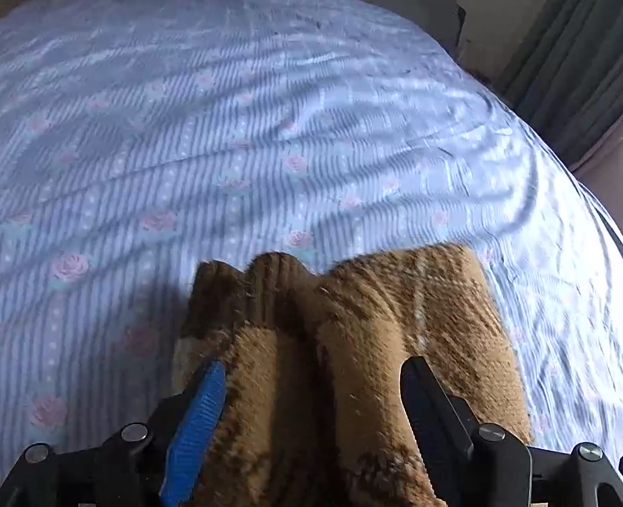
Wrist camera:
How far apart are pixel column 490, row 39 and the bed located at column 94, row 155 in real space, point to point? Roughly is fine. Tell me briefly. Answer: Estimated: 2.48 metres.
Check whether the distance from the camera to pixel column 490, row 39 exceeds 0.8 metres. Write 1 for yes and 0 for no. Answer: 1
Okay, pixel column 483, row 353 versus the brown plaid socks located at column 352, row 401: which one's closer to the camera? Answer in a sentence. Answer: The brown plaid socks located at column 352, row 401 are closer.
